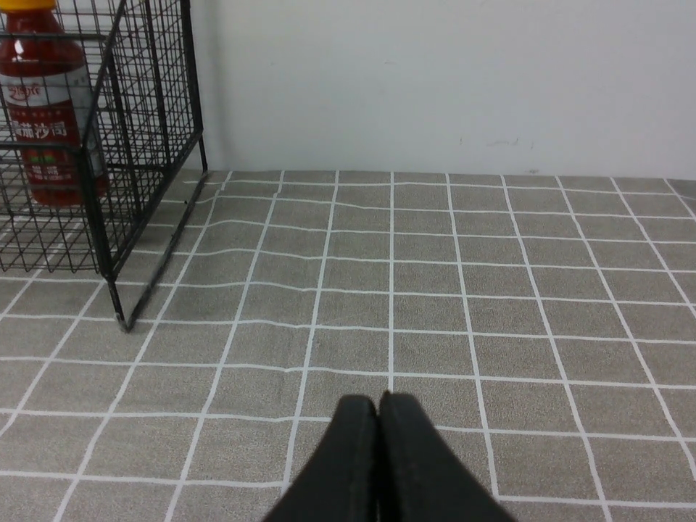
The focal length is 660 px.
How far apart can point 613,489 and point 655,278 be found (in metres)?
0.187

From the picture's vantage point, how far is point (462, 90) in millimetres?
532

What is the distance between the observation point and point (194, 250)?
0.471 metres

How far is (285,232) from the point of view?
19.29 inches

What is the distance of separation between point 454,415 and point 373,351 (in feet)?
0.209

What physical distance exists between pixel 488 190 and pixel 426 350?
212 millimetres

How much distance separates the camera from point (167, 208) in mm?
522

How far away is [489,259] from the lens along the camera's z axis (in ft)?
1.500

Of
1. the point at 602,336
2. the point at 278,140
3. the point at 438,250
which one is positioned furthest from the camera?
the point at 278,140

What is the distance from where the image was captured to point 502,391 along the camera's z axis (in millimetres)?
349

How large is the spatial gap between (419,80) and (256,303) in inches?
9.24

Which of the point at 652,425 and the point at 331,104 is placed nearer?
the point at 652,425

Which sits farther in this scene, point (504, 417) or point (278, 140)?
point (278, 140)

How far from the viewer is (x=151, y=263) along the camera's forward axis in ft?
1.495

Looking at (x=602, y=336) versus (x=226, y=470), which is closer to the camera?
(x=226, y=470)

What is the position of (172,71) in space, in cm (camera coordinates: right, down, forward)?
(-13.3, -14.4, 50.6)

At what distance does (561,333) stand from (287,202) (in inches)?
9.54

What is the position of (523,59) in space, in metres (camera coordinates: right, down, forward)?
(0.137, -0.156, 0.514)

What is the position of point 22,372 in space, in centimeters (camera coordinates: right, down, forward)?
(-17.9, 6.1, 36.5)

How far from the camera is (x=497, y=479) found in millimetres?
301

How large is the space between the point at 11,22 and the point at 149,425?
9.92 inches

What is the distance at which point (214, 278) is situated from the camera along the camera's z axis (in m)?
0.440

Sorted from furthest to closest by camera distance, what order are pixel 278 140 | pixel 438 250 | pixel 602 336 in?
pixel 278 140
pixel 438 250
pixel 602 336
